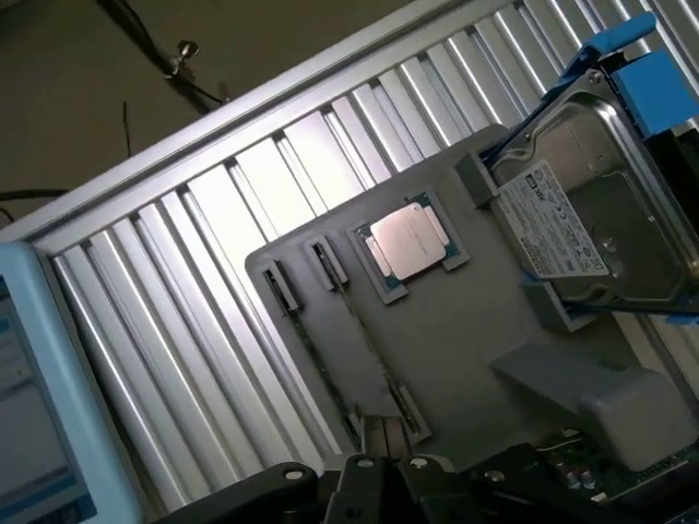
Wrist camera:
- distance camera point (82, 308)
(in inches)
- Depth: 12.0 in.
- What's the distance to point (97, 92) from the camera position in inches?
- I'd estimate 41.9 in.
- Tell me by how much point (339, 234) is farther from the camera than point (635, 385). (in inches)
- 5.6 in, approximately.
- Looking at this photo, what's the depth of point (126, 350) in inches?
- I'd say 12.0 in.
